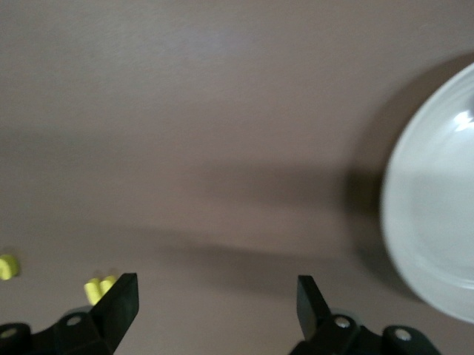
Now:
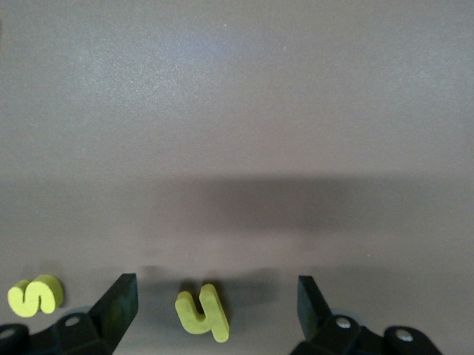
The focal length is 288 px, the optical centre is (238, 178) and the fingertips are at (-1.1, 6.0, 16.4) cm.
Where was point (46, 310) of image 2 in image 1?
[4, 278]
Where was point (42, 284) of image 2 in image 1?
[3, 261]
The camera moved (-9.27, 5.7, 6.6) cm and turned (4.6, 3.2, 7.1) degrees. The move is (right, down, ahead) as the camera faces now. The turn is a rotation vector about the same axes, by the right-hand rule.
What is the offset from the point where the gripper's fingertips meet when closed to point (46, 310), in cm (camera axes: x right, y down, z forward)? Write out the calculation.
Match in image 1: (4, 278)
Lens distortion: small
With the camera's turn undone = (4, 278) rotated by (-4.6, -3.2, -7.1) degrees = (-16, 343)
Parallax in x = -16 - 46 = -62 px
Pixels from centre = -16 - 238 = -254 px
Depth = (focal length × move right - pixels from centre × move ahead) / parallax = (288 × (-9.27) - (-254) × 6.6) / (-62) = (-2669.76 - (-1676.4)) / (-62) = -993.36 / (-62) = 16.0 cm
Right of the camera ≈ -10.9 cm
Down from the camera ≈ 7.5 cm
Offset = (right, down, depth) - fingertips = (-10.9, 7.5, 16.0) - (-1.1, 6.0, 16.4) = (-9.8, 1.5, -0.4) cm
Between the fingers? no
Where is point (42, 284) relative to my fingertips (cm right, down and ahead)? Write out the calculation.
Match in image 1: (3, 261)
Lens distortion: small
With the camera's turn undone = (3, 261) rotated by (-4.6, -3.2, -7.1) degrees = (-19, 324)
Parallax in x = -19 - 42 = -61 px
Pixels from centre = -19 - 238 = -257 px
Depth = (focal length × move right - pixels from centre × move ahead) / parallax = (288 × (-9.27) - (-257) × 6.6) / (-61) = (-2669.76 - (-1696.2)) / (-61) = -973.56 / (-61) = 16.0 cm
Right of the camera ≈ -11.1 cm
Down from the camera ≈ 5.9 cm
Offset = (right, down, depth) - fingertips = (-11.1, 5.9, 16.0) - (-1.1, 6.0, 16.4) = (-10.0, -0.1, -0.4) cm
Between the fingers? no
